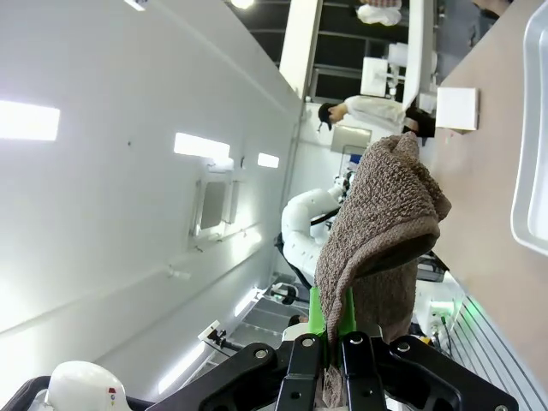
Query: camera distance: the spot at (80, 116) less than the towel @ (381, 223)? True or false?
Result: False
Query: Distance of the spot at (60, 342) from camera < 1 m? True or false?
Result: False
Query: I need to know if the spot at (325, 138) is closer than 10 m to the camera. True or false?
Result: True
Query: How much farther from the camera is the spot at (320, 68) than the spot at (78, 74)?
Result: 4.68 m
Query: Which one is closer to the lens, the spot at (186, 180) or the spot at (278, 75), in this image?
Result: The spot at (186, 180)
Query: In three-dimensional space, how far apart are the spot at (186, 180) and the towel @ (381, 223)?
Result: 2.88 m
